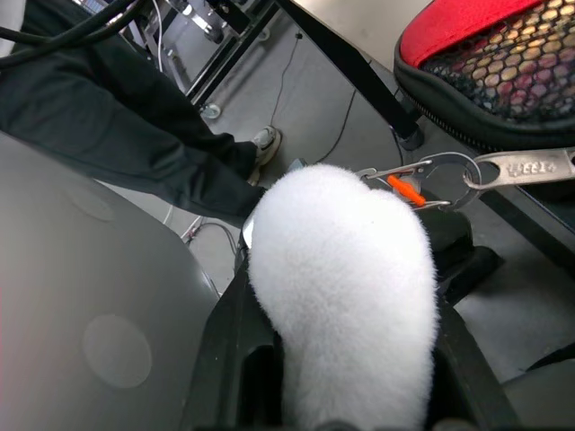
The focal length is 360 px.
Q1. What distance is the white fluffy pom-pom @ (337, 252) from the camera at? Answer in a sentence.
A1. From the viewpoint of this photo, the white fluffy pom-pom @ (337, 252) is 5.8 cm away.

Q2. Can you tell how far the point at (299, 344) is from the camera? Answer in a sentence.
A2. From the viewpoint of this photo, the point at (299, 344) is 6.0 cm away.

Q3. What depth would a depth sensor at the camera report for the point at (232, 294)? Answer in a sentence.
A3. The distance between the lens and the point at (232, 294) is 6.9 cm.

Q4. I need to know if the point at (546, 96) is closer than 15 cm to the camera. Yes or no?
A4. yes

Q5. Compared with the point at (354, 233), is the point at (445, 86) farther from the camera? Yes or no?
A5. yes

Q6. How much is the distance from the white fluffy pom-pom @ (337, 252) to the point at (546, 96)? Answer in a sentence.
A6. The Euclidean distance from the white fluffy pom-pom @ (337, 252) to the point at (546, 96) measures 9.4 cm.

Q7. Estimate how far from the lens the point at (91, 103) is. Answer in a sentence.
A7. In camera coordinates, the point at (91, 103) has a depth of 71.5 cm.

